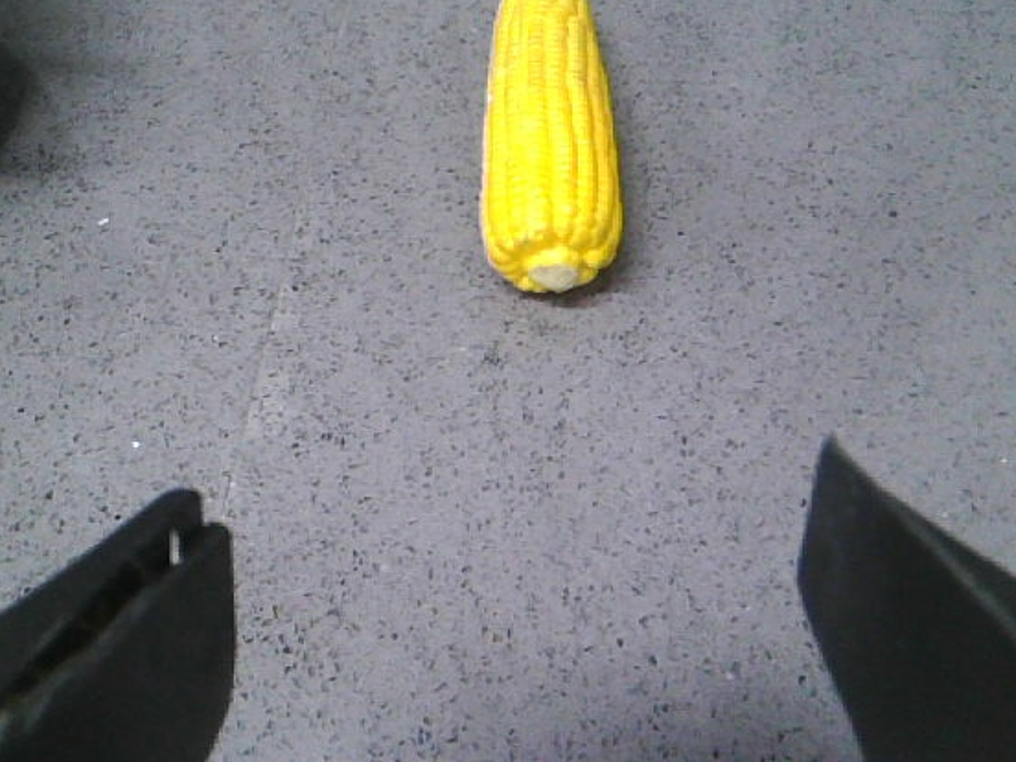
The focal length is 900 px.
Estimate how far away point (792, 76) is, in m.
0.405
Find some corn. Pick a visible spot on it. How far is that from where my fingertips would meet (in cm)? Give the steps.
Where the fingertips would meet: at (516, 547), depth ≈ 11.7 cm
Corn: at (549, 205), depth ≈ 31.1 cm
Forward = object depth − fingertip depth = 31.1 − 11.7 = 19.4 cm
Right of the fingertips ≈ 1.6 cm
Down from the fingertips ≈ -6.4 cm
Straight-line distance = √(forward² + right² + down²) = √(19.4² + 1.6² + (-6.4)²) = 20.5 cm
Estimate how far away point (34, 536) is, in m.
0.293
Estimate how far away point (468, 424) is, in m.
0.310
